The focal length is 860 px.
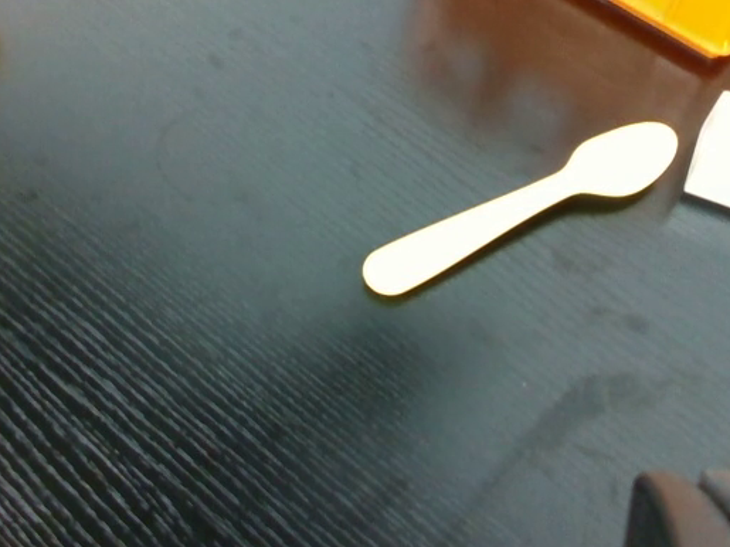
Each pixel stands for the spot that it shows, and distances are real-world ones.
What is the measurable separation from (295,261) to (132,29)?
0.157m

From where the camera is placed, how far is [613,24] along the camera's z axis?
473 mm

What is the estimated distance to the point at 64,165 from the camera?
39.1 centimetres

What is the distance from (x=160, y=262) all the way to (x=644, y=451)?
8.48 inches

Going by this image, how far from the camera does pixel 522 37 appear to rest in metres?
0.462

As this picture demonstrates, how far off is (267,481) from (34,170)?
7.03 inches

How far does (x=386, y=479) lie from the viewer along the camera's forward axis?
33.0cm

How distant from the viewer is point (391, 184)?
0.404 m

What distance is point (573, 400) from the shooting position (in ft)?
1.166

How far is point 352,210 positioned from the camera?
15.52 inches

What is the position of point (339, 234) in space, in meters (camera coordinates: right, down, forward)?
(-0.011, -0.018, 0.386)

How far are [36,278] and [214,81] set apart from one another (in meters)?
0.133

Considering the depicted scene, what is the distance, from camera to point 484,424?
34.6 centimetres

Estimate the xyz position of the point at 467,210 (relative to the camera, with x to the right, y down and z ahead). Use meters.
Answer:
(0.047, -0.029, 0.399)

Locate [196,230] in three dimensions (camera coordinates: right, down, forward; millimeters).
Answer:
(-75, -19, 380)

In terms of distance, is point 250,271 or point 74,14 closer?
point 250,271

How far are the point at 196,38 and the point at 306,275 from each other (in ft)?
0.485

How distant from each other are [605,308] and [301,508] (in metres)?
0.161

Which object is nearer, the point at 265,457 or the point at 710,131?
the point at 265,457

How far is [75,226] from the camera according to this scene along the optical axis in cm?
37.5
